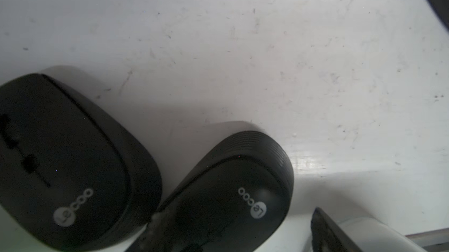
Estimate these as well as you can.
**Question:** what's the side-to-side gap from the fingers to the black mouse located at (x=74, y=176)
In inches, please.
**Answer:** left 3.0

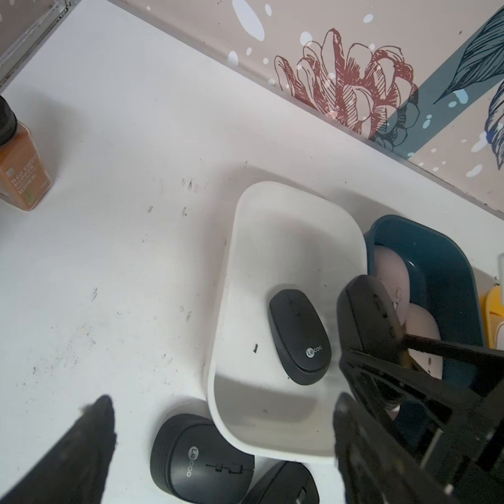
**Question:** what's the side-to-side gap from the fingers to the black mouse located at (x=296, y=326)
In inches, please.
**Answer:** right 3.2

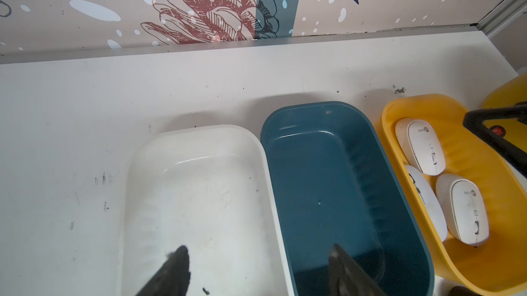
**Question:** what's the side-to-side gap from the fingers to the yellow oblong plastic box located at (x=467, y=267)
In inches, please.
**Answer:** right 11.5

